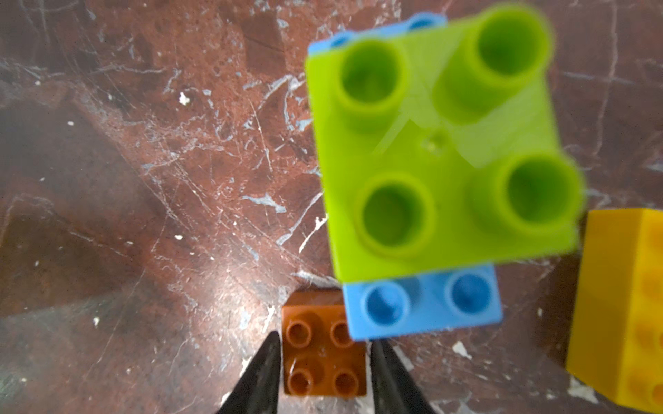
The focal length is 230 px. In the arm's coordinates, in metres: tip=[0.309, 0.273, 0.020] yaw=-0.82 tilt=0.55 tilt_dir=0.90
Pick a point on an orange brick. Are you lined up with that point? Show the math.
Orange brick: pixel (324, 358)
Spot straight below the gripper: (325, 341)
Error right in the picture ~ -0.001 m
Error up in the picture ~ -0.002 m
Picture right, in the arm's axes = (cos(yaw), sin(yaw)) = (cos(-0.82), sin(-0.82)) = (0.682, -0.731)
Picture up, in the arm's axes = (-sin(yaw), cos(yaw)) = (0.731, 0.682)
Move = error right * picture right + error up * picture up = -0.001 * (0.682, -0.731) + (-0.002) * (0.731, 0.682) = (-0.002, -0.001) m
Goal = tip + move = (0.309, 0.273) + (-0.002, -0.001) = (0.307, 0.272) m
Distance to move = sqrt((-0.002)**2 + (-0.001)**2) = 0.002 m
Lined up (within 0.02 m)? 0.002 < 0.02, so yes
